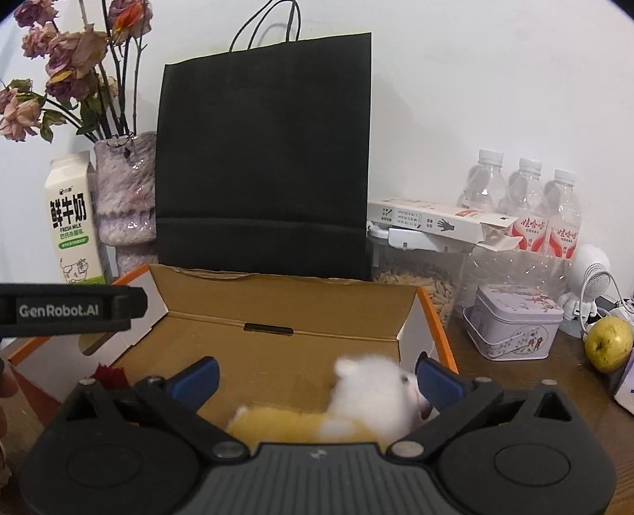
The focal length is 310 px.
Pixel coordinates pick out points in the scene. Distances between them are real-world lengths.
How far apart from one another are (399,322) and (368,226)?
0.347 ft

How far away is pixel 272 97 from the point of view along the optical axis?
0.28 meters

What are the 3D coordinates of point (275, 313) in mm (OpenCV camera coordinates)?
(-46, 61, 332)

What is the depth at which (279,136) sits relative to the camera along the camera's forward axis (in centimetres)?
28.7

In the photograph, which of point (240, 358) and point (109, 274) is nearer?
point (240, 358)

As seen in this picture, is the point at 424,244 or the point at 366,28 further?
the point at 366,28

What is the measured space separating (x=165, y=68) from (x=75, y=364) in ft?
1.12

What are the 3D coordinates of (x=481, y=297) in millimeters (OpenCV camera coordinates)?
(190, 43, 314)

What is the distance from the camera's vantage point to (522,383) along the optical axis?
0.24m

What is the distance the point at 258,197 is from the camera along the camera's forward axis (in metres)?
0.31

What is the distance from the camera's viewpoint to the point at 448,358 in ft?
0.59

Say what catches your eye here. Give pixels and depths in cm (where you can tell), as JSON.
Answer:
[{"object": "plush toy", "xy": [360, 402]}, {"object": "box", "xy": [286, 316], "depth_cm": 33.1}]

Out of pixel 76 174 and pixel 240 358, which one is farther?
pixel 76 174

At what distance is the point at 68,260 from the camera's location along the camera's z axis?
1.086 feet

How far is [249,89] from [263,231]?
0.510 ft

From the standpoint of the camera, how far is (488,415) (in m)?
0.07

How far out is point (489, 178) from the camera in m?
0.34

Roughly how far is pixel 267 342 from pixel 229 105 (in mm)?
260
